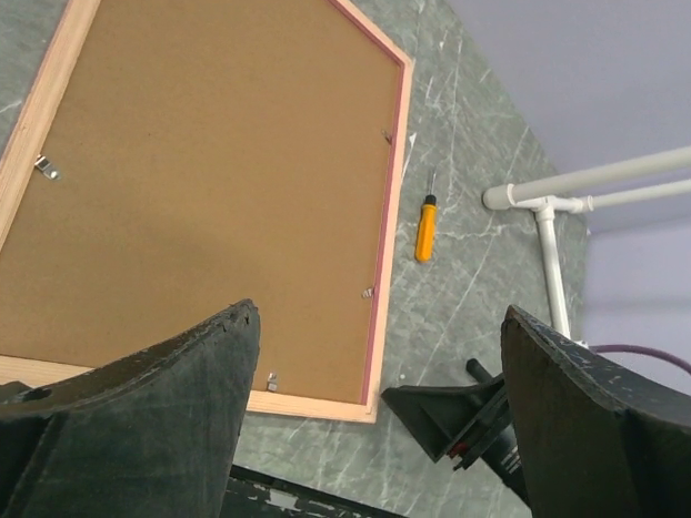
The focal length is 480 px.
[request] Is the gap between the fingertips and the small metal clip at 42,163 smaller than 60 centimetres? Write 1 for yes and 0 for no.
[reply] 1
